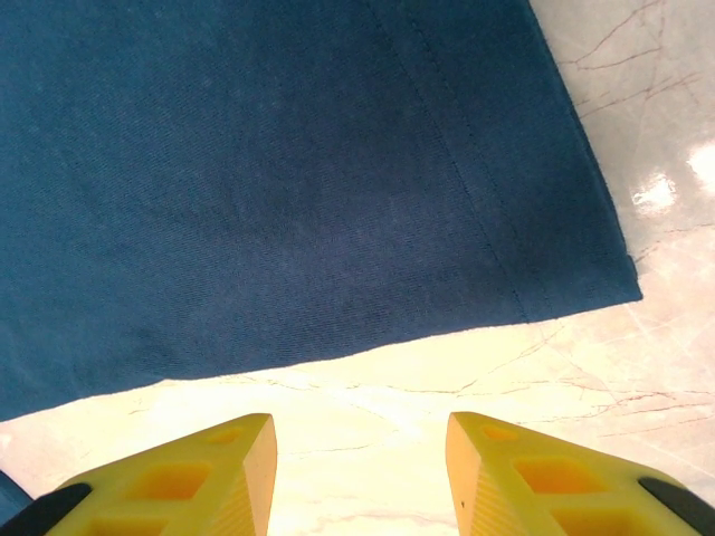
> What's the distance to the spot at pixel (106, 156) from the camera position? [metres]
About 0.126 metres.
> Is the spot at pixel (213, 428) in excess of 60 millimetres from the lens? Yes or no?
Yes
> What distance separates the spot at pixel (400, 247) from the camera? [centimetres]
Looks like 11.7 centimetres.
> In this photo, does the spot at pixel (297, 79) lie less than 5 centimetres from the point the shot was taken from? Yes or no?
No
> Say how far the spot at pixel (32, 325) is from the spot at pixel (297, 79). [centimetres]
Roughly 16.4 centimetres.
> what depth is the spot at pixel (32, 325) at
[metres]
Approximately 0.185 metres.
